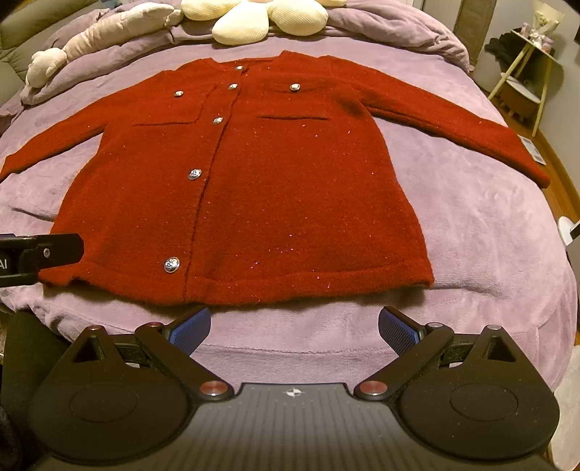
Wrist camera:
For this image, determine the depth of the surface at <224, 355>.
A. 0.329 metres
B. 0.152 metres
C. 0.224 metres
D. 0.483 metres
C. 0.224 metres
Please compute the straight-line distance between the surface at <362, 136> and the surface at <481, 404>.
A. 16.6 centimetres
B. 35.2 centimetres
B. 35.2 centimetres
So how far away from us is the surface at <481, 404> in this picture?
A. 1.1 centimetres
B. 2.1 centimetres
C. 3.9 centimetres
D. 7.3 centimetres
C. 3.9 centimetres
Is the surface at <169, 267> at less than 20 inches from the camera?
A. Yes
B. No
A. Yes
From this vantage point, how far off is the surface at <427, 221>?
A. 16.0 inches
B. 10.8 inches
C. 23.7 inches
B. 10.8 inches
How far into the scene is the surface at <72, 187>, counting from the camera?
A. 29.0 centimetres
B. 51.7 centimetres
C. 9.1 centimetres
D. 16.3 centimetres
A. 29.0 centimetres
